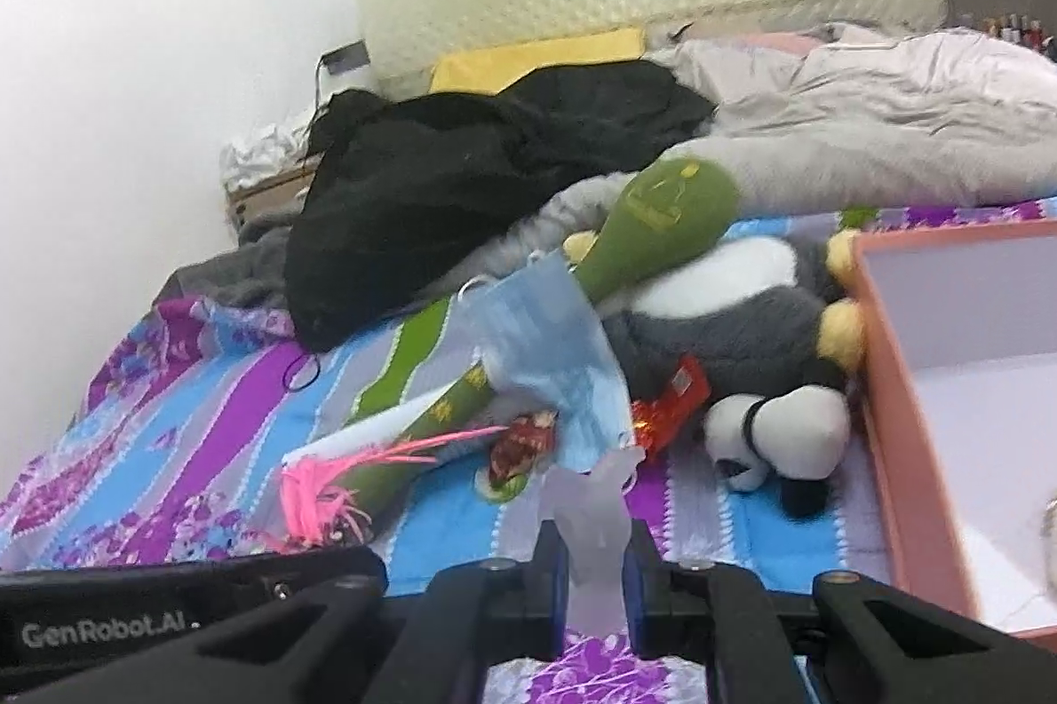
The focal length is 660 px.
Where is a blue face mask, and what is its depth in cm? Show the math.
Location: (535, 323)
Opposite edges: (507, 390), (608, 342)
Size in the image = √((608 − 507)² + (390 − 342)²) = 112 px
Physical size ≈ 8.3 cm
Depth = focal length × physical size / size in the image = 660 × 8.3 / 112 = 48.9 cm
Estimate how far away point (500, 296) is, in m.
0.460
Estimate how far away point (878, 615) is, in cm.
8.1
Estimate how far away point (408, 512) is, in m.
0.478
